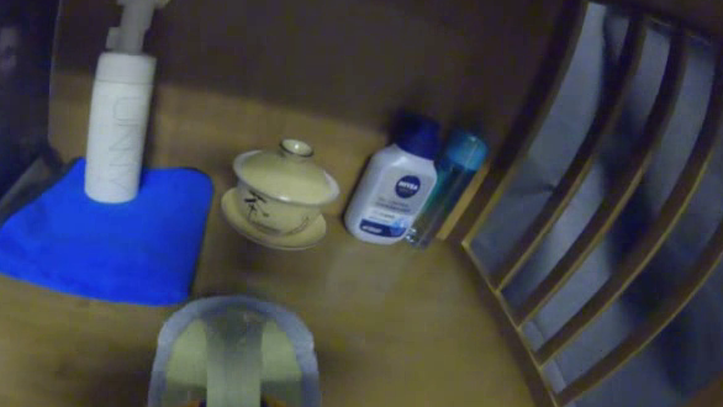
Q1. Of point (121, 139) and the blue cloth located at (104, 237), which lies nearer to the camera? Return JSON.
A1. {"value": "blue cloth located at (104, 237)"}

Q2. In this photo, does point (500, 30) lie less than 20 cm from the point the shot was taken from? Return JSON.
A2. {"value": false}

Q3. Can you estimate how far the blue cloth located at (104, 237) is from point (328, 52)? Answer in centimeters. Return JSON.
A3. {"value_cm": 22.3}

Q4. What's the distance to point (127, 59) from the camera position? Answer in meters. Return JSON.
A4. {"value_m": 0.207}

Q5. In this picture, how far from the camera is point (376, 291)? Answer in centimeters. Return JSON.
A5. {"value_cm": 29.6}

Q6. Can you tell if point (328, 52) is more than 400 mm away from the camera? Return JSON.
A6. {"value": false}

